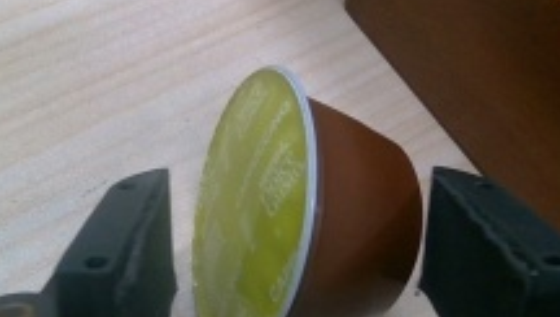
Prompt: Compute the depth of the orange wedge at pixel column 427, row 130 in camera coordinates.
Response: not in frame

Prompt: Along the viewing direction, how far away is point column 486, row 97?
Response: 13.2 cm

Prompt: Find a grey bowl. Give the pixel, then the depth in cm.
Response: not in view

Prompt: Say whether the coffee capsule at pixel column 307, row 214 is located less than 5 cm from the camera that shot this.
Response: no

